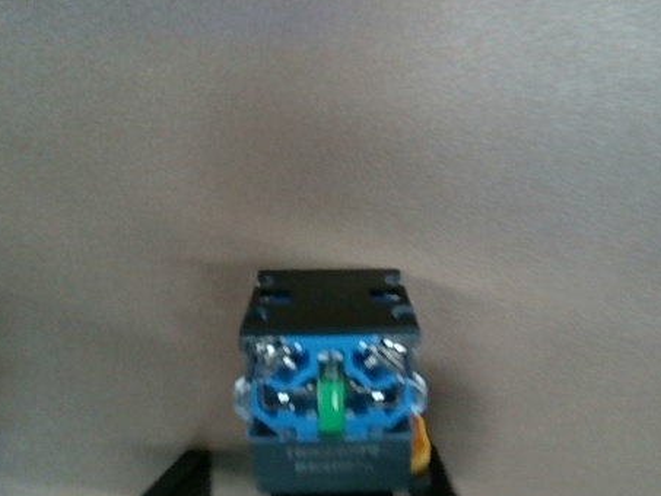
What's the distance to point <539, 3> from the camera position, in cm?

It's roughly 10.8 centimetres from the lens.

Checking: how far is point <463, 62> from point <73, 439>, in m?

Looks like 0.131 metres.

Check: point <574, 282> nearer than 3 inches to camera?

no

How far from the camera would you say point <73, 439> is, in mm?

146 millimetres or so.

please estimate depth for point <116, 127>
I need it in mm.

Looks like 116 millimetres.

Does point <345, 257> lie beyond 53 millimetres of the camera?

yes

